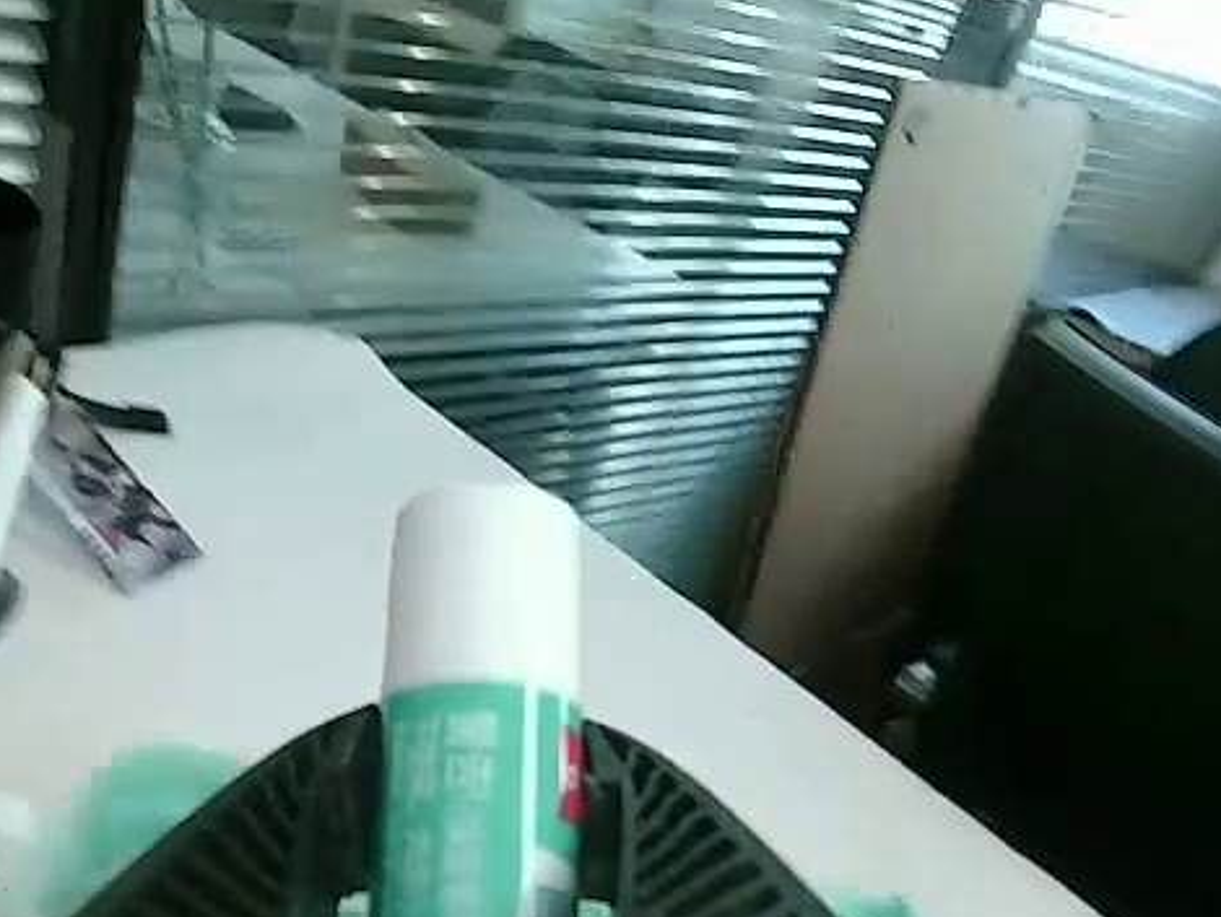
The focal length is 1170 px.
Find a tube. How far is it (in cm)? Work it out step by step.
Location: (479, 793)
Opposite edges: (377, 830), (577, 836)
Apparent span = √((577 − 377)² + (836 − 830)²) = 200 px
True span ≈ 2.1 cm
Depth = focal length × true span / apparent span = 1170 × 2.1 / 200 = 12.3 cm
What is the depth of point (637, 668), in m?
0.545
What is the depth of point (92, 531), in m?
0.506
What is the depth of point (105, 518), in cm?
51.4
